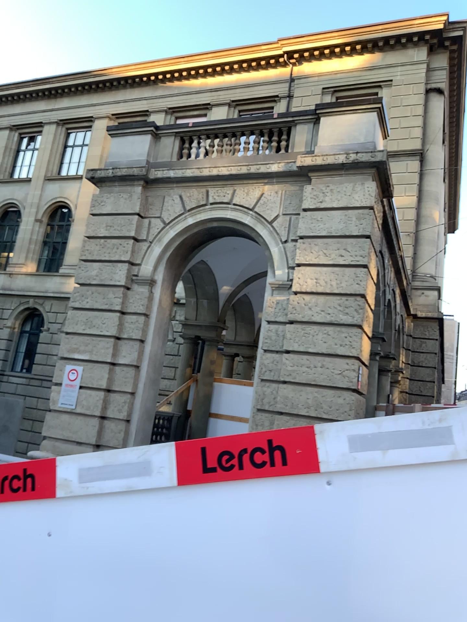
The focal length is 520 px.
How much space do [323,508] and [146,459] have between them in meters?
0.64

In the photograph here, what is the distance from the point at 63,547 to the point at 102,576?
0.19 meters

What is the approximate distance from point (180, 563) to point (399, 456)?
807mm

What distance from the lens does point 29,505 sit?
1.98 metres

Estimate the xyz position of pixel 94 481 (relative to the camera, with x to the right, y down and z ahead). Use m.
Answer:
(-0.50, 0.65, 1.89)

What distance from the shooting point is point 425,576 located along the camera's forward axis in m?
1.48

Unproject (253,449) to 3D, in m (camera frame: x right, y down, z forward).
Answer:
(0.07, 0.48, 1.72)

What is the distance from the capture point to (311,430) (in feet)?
5.48

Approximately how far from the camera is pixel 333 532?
1.60 meters

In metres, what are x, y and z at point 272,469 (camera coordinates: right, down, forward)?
(0.13, 0.54, 1.70)

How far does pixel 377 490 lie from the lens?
1.58 m

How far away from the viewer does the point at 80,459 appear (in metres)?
1.94

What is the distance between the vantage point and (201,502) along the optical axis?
176 cm

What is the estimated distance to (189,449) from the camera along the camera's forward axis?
1808mm

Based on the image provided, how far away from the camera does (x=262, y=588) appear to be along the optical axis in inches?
63.9
